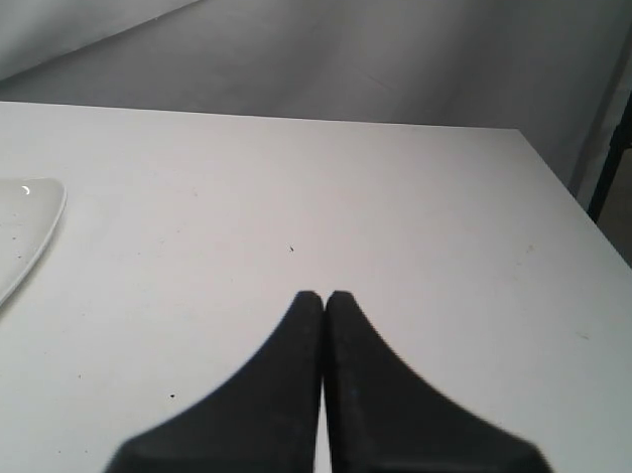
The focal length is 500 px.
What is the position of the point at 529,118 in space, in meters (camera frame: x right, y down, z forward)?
(0.388, -0.215, 0.899)

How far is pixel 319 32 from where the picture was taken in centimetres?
78.6

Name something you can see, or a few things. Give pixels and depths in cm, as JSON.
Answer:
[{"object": "plate", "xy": [21, 229], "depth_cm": 41.6}, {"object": "dark stand", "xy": [616, 144], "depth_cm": 89.3}]

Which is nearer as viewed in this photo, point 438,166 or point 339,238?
point 339,238

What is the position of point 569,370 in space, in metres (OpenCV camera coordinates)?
(0.171, 0.091, 0.343)

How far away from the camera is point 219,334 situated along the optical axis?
1.138 feet

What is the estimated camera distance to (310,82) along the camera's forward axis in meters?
0.84

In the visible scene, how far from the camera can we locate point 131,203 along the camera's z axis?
462 millimetres

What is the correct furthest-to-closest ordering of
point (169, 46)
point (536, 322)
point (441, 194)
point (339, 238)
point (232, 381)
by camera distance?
point (169, 46) > point (441, 194) > point (339, 238) > point (536, 322) > point (232, 381)

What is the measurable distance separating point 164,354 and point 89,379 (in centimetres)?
4.5

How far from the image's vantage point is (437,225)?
46.9cm

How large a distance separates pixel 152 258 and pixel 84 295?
58 mm

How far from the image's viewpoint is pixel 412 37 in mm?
794

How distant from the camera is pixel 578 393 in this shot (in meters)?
0.33

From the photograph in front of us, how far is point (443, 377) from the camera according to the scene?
1.085 ft

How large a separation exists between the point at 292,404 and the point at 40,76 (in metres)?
0.90

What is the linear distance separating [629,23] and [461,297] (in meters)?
0.69

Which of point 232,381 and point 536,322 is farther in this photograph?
point 536,322
